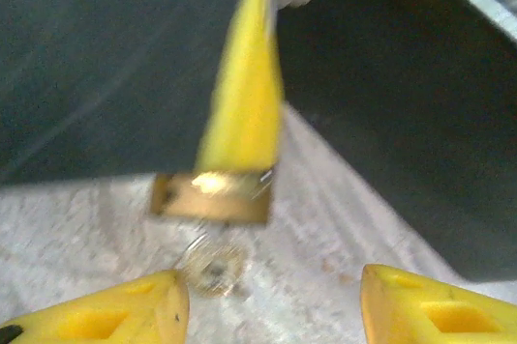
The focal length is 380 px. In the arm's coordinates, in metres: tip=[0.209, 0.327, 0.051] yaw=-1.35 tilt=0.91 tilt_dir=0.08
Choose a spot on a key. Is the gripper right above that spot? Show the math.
Key: at (214, 268)
Going straight down, the gripper lands at: (256, 296)
Offset right in the picture ≈ -0.016 m
Offset up in the picture ≈ 0.004 m
Picture right, in the arm's axes = (cos(yaw), sin(yaw)) = (cos(-1.35), sin(-1.35)) = (0.219, -0.976)
Picture up, in the arm's axes = (-sin(yaw), cos(yaw)) = (0.976, 0.219)
Move = offset right * picture right + offset up * picture up = -0.016 * (0.219, -0.976) + 0.004 * (0.976, 0.219) = (0.000, 0.016) m
New position = tip + move = (0.209, 0.327) + (0.000, 0.016) = (0.209, 0.343) m
Distance to move = sqrt(0.000^2 + 0.016^2) = 0.016 m
Lined up (within 0.02 m)? 0.016 < 0.02, so yes
